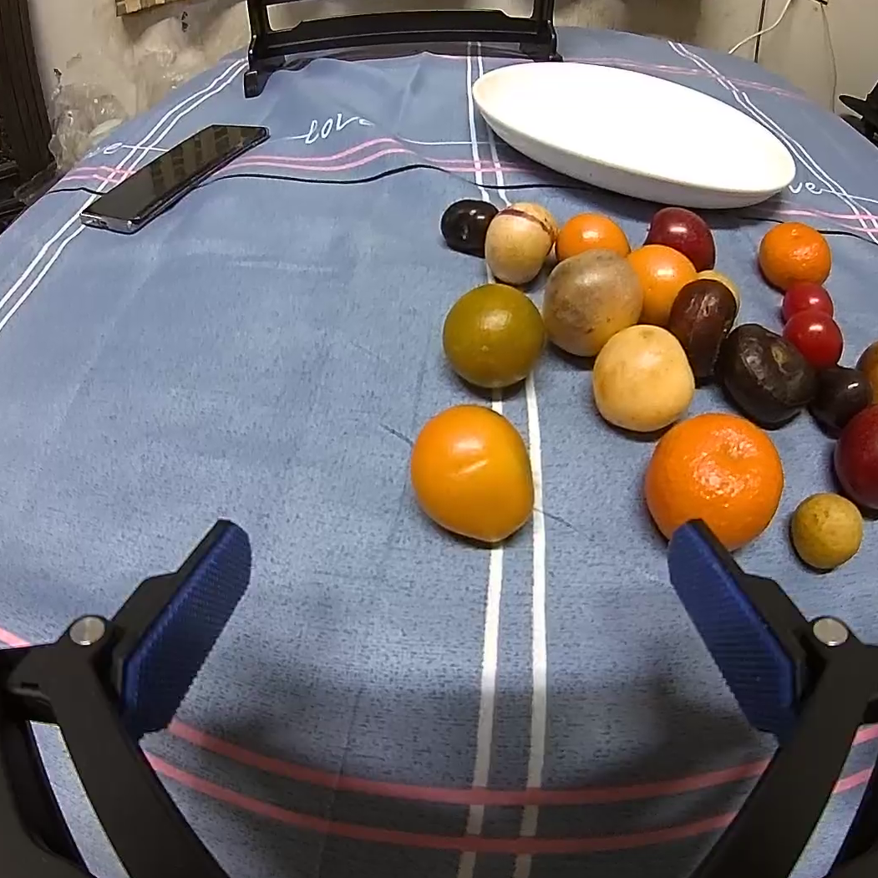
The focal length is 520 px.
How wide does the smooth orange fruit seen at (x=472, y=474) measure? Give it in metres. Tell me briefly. The smooth orange fruit seen at (x=472, y=474) measures 0.035 metres across.
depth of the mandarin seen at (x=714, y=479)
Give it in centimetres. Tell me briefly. The depth of the mandarin seen at (x=714, y=479) is 13.5 centimetres.
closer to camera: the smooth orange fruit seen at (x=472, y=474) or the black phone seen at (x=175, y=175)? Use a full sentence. Checking the smooth orange fruit seen at (x=472, y=474) against the black phone seen at (x=175, y=175), the one with less depth is the smooth orange fruit.
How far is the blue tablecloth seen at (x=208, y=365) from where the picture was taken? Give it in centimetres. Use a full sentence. From the viewpoint of this photo, the blue tablecloth seen at (x=208, y=365) is 20.7 centimetres away.
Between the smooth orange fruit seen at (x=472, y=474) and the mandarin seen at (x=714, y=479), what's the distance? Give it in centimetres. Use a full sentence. The real-world distance between the smooth orange fruit seen at (x=472, y=474) and the mandarin seen at (x=714, y=479) is approximately 7.1 centimetres.
